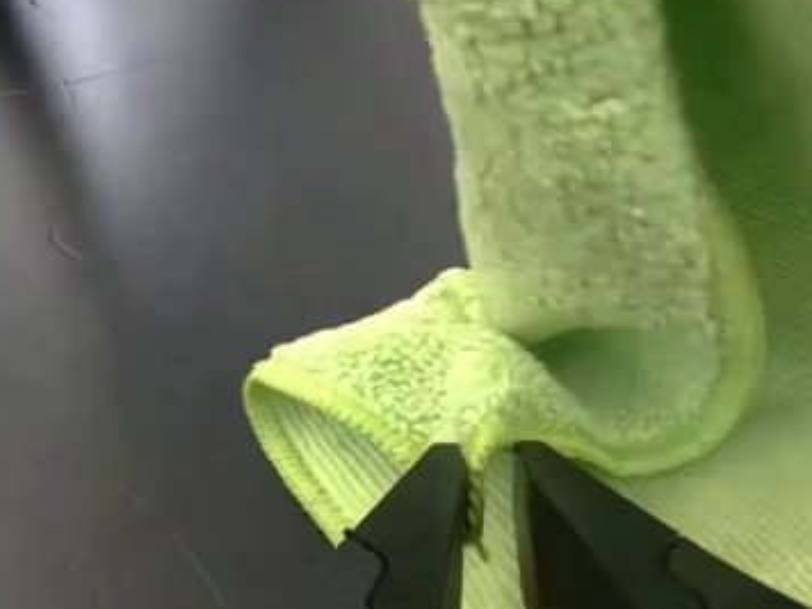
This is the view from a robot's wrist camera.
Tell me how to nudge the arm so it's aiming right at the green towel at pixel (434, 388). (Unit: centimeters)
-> Left: 0.7 cm, then up: 1.0 cm
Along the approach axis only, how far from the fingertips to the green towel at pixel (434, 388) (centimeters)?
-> 0.8 cm
